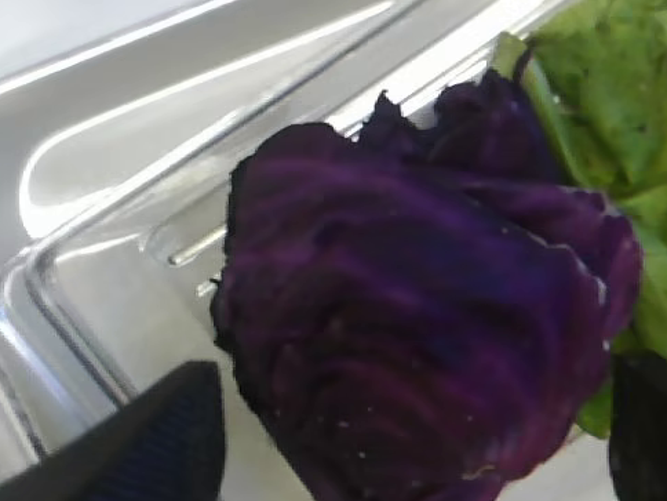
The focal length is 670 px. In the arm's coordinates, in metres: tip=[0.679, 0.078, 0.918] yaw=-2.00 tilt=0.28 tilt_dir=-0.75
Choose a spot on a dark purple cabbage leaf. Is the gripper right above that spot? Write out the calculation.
Dark purple cabbage leaf: at (419, 312)
Going straight down, the gripper lands at: (404, 358)
Offset right in the picture ≈ 0.004 m
Offset up in the picture ≈ 0.011 m
Picture right, in the arm's axes = (cos(yaw), sin(yaw)) = (cos(-2.00), sin(-2.00)) = (-0.416, -0.909)
Picture up, in the arm's axes = (-sin(yaw), cos(yaw)) = (0.909, -0.416)
Move = offset right · picture right + offset up · picture up = 0.004 · (-0.416, -0.909) + 0.011 · (0.909, -0.416) = (0.008, -0.008) m
Goal = tip + move = (0.679, 0.078) + (0.008, -0.008) = (0.687, 0.070) m
Distance to move = √(0.008² + (-0.008)²) = 0.011 m
Lined up (within 0.02 m)? 0.011 < 0.02, so yes
